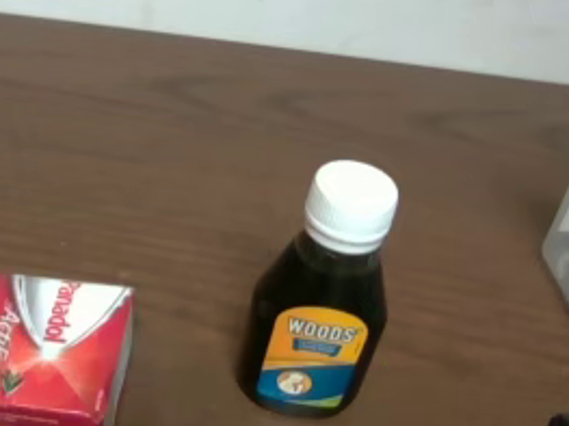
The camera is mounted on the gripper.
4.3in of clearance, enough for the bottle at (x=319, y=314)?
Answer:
yes
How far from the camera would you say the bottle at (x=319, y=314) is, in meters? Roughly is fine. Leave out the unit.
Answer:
0.26
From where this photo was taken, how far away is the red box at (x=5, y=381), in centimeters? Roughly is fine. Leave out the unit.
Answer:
26
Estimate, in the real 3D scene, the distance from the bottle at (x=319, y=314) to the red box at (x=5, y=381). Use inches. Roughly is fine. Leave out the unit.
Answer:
5
